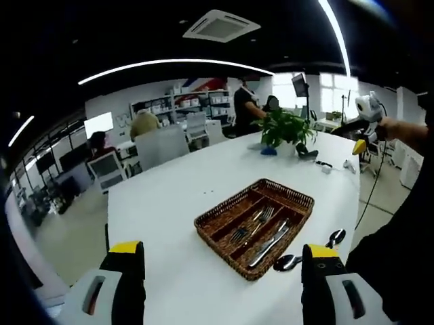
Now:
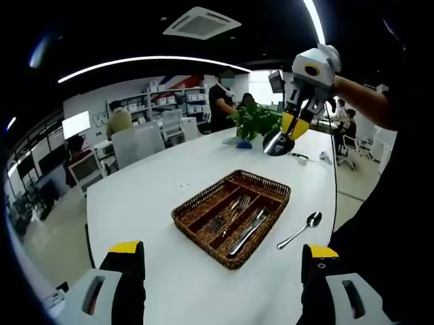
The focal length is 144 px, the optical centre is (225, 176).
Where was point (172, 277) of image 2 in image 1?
[190, 285]
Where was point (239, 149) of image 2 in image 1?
[264, 155]
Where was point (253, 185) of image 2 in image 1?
[277, 195]
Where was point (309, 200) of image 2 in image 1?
[332, 213]
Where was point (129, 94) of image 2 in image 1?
[153, 96]
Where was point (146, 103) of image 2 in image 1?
[170, 105]
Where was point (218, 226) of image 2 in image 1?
[240, 236]
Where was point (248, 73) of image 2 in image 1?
[271, 76]
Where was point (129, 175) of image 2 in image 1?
[152, 177]
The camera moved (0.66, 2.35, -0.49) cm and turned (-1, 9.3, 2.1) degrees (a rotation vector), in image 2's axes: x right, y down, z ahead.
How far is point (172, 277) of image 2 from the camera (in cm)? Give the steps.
Same point in image 1: (190, 285)
Lens distortion: too large to triangulate
Depth: about 26.8 cm
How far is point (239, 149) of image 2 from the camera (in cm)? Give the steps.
Same point in image 1: (264, 155)
Lens distortion: small
Corrected for the turn = (264, 155) rotated by (1, -9.3, -2.1) degrees = (239, 152)
Disparity in y = 152 - 149 = 3 px, too small to triangulate
Depth: about 98.3 cm
